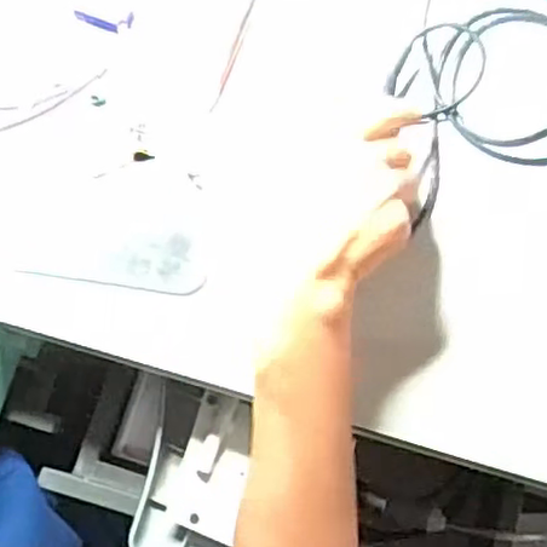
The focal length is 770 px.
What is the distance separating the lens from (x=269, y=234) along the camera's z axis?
544 mm

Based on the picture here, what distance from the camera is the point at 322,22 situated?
61.4 centimetres

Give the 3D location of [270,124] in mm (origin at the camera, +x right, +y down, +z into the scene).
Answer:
(-2, -112, 578)

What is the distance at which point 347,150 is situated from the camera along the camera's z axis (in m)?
0.551

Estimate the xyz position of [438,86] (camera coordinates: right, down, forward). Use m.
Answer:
(0.130, -0.147, 0.613)

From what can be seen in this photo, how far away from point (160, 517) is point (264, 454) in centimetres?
16.2

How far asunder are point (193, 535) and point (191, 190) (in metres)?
0.261

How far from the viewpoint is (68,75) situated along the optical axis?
1.956 feet

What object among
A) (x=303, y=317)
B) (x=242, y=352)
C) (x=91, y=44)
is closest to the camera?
(x=303, y=317)

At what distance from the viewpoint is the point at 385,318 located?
54.9 cm

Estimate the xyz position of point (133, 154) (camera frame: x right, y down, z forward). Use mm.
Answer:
(-105, -89, 576)

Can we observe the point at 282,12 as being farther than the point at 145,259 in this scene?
Yes

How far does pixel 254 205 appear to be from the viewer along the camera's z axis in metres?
0.555

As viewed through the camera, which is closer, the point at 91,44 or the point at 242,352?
the point at 242,352

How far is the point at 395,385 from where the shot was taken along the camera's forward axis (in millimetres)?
536

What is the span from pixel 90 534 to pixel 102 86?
1.240ft

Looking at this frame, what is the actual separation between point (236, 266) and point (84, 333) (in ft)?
0.383

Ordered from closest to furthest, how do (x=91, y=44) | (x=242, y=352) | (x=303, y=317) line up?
(x=303, y=317) → (x=242, y=352) → (x=91, y=44)

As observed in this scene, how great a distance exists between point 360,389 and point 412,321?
62mm

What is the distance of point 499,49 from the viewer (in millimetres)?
619

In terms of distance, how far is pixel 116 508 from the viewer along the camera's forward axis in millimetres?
598

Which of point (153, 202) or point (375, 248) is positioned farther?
point (153, 202)

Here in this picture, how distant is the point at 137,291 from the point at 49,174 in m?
0.117
